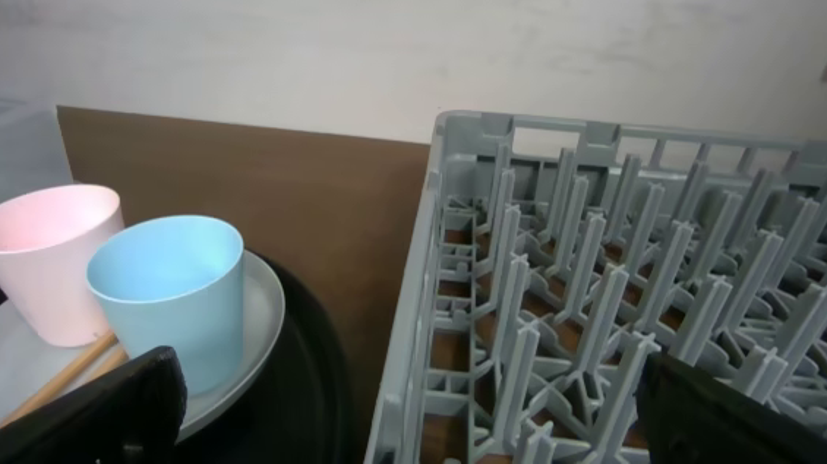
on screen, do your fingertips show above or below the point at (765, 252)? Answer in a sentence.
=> In the image, the fingertips are below the point at (765, 252).
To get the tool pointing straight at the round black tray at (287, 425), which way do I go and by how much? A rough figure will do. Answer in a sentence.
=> The alignment correction needed for the round black tray at (287, 425) in the end effector's frame is 7 centimeters to the left and 15 centimeters down.
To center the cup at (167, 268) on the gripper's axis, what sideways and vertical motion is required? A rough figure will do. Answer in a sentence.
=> To line the gripper up with the cup at (167, 268) in its own frame, it should move 15 centimeters to the left and 9 centimeters down.
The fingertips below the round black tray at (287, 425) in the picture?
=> No.
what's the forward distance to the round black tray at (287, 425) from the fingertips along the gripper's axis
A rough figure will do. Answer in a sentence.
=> Ignoring sideways offset, the round black tray at (287, 425) is ahead of the fingertips along the gripper's pointing direction by 11 centimeters.
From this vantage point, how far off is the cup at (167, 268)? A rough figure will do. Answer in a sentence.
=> The distance between the camera and the cup at (167, 268) comes out to 28 centimeters.
